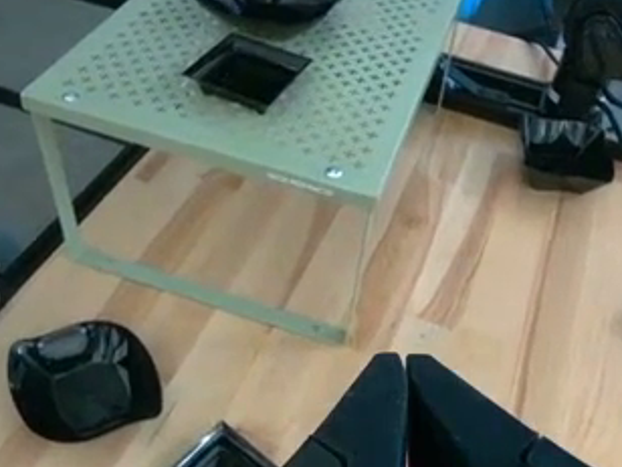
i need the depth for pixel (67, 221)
505 mm.
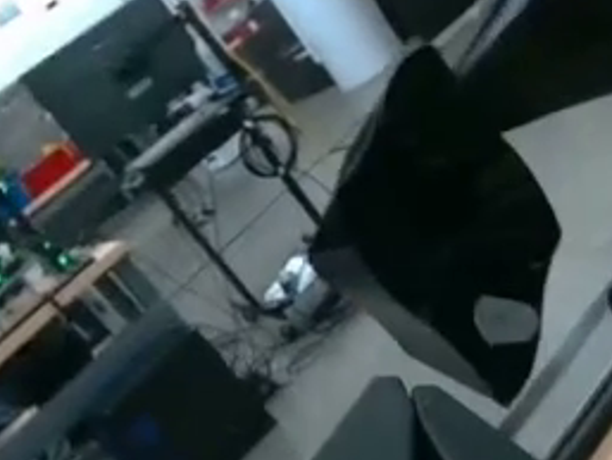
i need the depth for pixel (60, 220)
3796 mm.
